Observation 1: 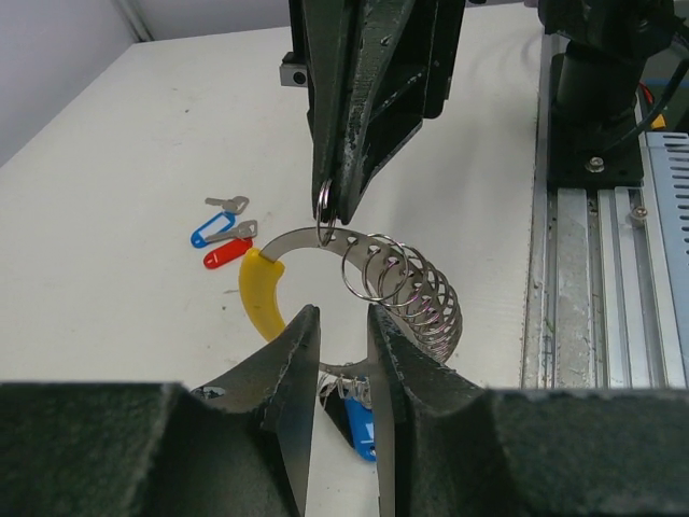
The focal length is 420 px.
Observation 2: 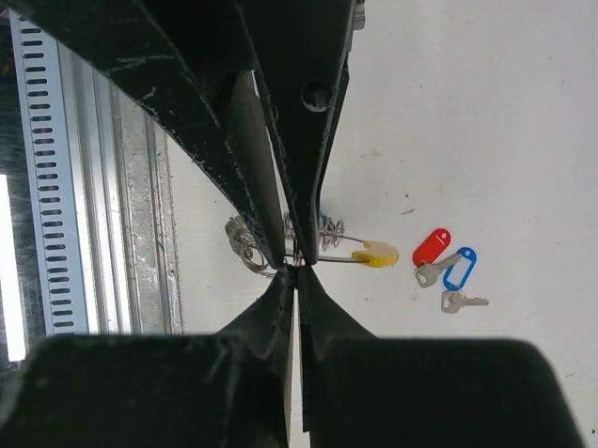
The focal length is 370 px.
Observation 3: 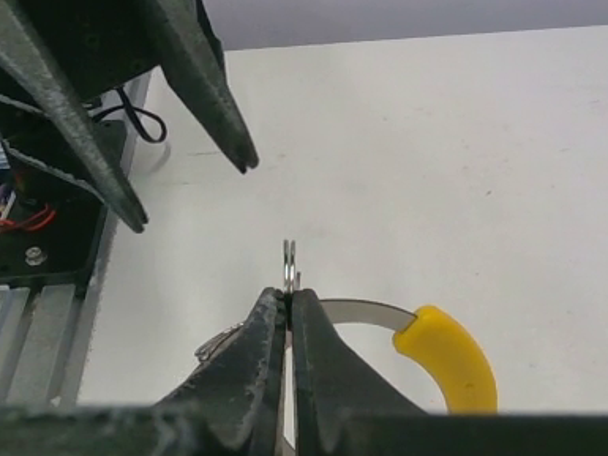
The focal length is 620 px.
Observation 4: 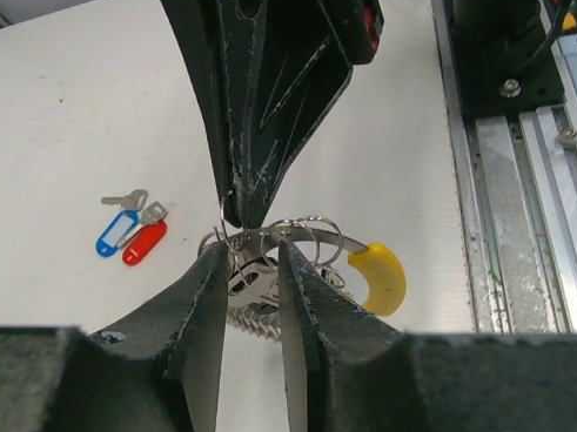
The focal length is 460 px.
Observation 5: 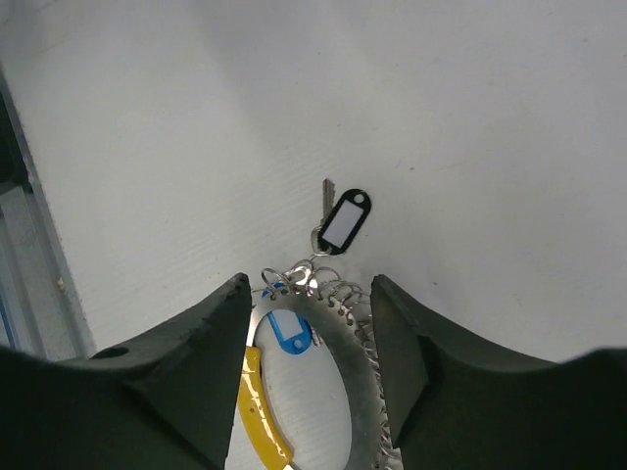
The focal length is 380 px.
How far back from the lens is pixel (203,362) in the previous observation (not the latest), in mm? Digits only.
88
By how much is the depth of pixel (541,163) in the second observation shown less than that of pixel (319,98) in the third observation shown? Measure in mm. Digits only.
190
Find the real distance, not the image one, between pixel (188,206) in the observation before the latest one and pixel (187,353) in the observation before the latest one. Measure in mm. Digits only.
341
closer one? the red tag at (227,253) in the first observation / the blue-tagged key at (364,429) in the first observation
blue-tagged key
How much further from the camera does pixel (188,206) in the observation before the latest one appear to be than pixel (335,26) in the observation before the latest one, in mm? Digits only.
227
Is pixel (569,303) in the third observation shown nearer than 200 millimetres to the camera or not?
no
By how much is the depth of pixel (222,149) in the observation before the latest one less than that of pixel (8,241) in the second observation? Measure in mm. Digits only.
174
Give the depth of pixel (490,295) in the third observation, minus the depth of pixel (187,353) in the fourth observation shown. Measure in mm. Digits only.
305
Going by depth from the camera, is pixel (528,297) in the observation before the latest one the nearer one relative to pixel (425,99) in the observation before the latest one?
yes
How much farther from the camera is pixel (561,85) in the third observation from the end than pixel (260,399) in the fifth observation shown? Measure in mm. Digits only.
336
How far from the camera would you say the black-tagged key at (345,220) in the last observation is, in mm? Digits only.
254
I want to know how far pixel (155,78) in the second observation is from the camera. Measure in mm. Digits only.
79
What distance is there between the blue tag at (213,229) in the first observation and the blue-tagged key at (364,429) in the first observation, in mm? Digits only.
248
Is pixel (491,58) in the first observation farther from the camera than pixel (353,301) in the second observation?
yes
